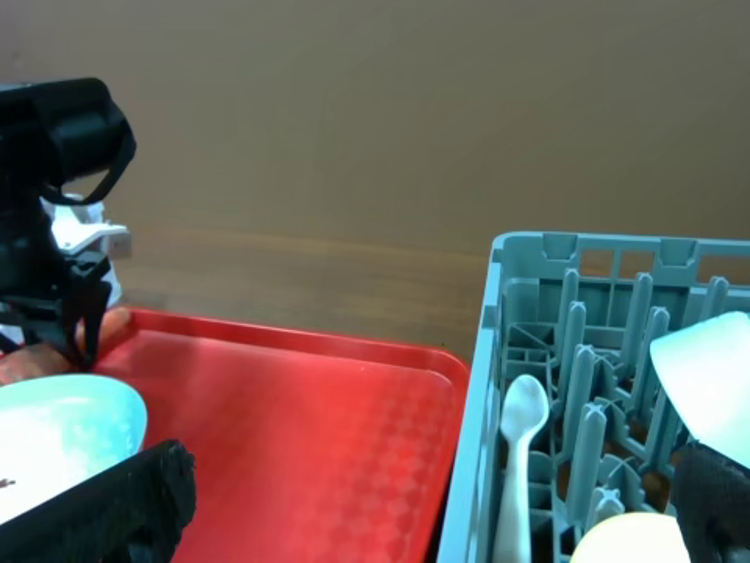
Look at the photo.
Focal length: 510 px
Find: distance between gripper tips and the white spoon at pixel (521, 415). [inches] A rough figure will do.
around 10 inches
